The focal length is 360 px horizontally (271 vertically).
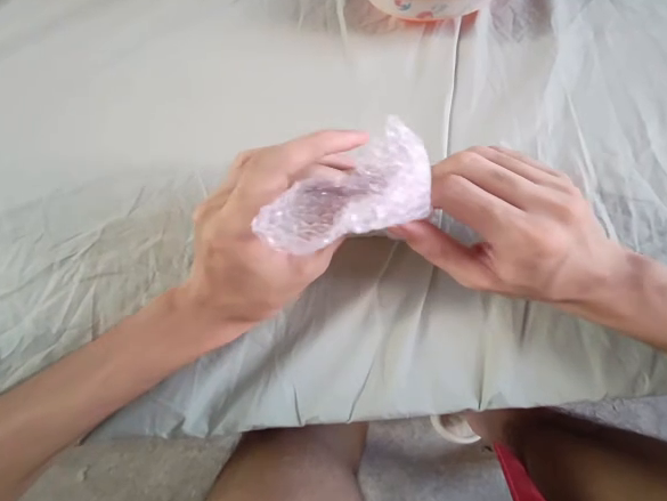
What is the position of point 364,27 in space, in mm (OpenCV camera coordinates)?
(24, -232, 245)

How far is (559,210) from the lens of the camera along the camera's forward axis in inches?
5.56

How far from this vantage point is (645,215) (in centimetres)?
23.1

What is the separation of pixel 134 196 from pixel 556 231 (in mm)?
259

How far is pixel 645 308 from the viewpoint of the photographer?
0.183 m

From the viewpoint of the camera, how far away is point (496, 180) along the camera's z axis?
14.3cm

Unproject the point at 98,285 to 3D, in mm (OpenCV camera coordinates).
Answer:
(-156, 28, 258)

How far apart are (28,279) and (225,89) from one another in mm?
220

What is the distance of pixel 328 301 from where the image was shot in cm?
24.3

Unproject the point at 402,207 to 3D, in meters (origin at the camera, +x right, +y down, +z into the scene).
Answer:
(0.025, -0.020, 0.125)

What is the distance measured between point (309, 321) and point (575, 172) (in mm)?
224

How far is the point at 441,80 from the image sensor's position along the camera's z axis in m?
0.238

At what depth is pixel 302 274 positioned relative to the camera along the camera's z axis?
0.182 meters

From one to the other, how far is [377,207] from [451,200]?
0.044m

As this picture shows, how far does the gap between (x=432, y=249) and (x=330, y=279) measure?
0.095m

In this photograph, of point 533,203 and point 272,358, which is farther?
point 272,358

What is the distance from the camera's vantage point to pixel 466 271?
6.76 inches

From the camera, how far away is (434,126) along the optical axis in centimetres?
24.1

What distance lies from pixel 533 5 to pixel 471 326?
32.5 centimetres
